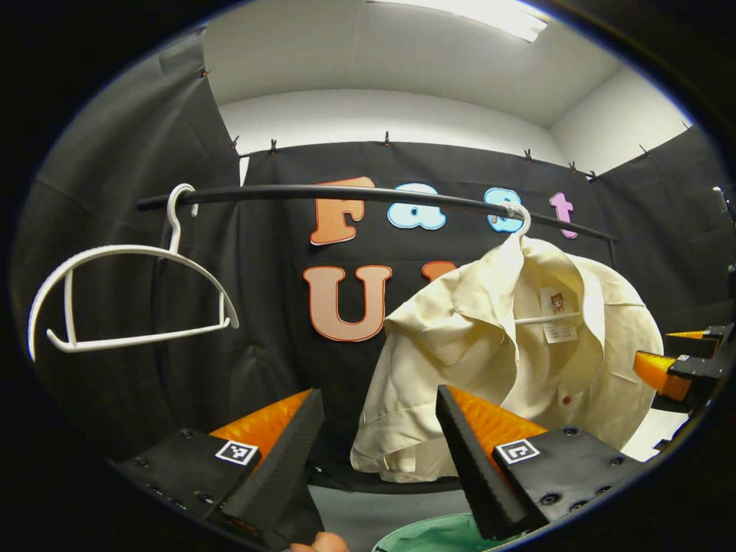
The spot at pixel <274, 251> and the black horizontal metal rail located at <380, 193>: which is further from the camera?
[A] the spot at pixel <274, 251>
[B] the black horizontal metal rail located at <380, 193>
A
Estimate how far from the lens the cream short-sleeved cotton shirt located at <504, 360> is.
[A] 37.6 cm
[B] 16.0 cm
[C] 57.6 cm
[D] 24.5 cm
D
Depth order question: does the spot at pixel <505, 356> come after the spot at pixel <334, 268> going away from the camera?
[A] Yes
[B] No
B
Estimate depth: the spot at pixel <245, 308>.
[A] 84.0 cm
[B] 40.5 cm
A
